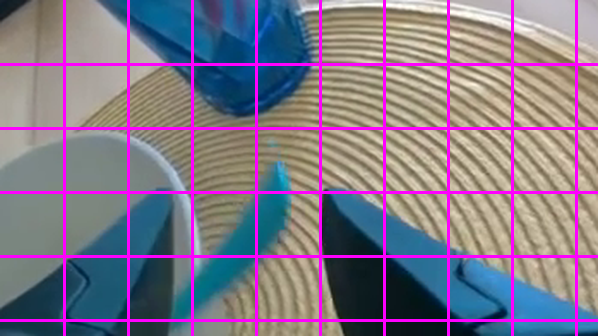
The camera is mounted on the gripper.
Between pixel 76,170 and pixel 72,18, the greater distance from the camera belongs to pixel 72,18.
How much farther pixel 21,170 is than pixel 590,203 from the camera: 0.040 m.
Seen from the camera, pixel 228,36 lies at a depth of 0.242 m.
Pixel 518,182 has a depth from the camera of 0.213 m.
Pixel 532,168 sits 0.214 m from the camera.
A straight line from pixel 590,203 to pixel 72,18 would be 0.405 m long.
